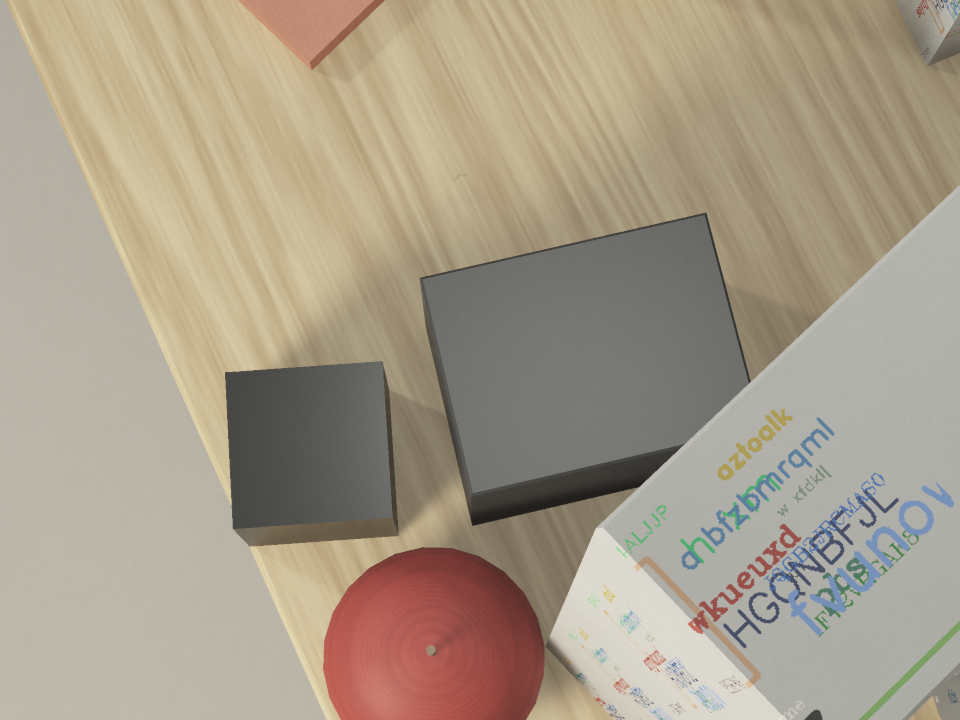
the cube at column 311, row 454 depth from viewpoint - 62 centimeters
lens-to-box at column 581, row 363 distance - 60 centimeters
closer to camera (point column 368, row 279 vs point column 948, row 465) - point column 948, row 465
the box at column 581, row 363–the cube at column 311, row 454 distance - 8 centimeters
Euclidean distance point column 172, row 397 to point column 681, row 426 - 80 centimeters
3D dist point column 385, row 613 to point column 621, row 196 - 16 centimeters
